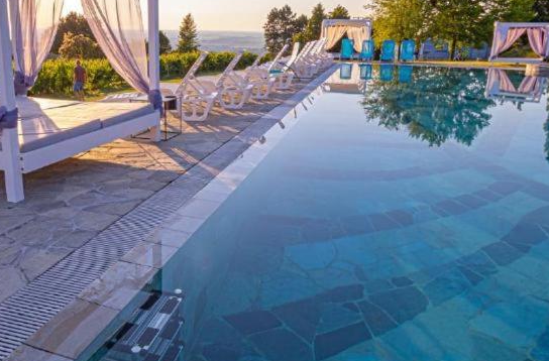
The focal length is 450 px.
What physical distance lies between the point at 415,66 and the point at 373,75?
6.32 meters

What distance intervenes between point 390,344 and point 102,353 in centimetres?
166

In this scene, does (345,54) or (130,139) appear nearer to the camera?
(130,139)

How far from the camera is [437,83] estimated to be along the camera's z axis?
1646 centimetres

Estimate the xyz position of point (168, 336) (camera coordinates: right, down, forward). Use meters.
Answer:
(-0.61, 0.87, 2.57)

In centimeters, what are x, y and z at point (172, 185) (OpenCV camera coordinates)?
(-109, 4, 468)

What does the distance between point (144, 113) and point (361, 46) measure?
79.3 ft

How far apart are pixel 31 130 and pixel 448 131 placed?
709cm

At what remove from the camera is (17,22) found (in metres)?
6.72

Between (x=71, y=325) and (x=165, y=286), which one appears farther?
(x=165, y=286)

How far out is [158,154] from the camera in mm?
5832

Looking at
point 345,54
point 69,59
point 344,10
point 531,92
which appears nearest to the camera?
point 69,59

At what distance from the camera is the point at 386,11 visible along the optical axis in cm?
3126

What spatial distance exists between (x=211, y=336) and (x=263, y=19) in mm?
67832

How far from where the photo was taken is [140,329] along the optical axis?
2.49 metres

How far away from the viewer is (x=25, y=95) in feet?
23.3

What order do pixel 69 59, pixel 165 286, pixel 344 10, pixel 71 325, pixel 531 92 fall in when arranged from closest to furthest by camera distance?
pixel 71 325 → pixel 165 286 → pixel 69 59 → pixel 531 92 → pixel 344 10

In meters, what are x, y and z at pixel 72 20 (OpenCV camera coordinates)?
(-17.60, -13.90, 36.83)

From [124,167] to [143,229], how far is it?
1.87 meters

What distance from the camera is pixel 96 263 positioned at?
3060 mm

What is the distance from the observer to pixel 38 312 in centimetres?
251

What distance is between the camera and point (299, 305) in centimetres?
318

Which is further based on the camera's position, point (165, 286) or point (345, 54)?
point (345, 54)
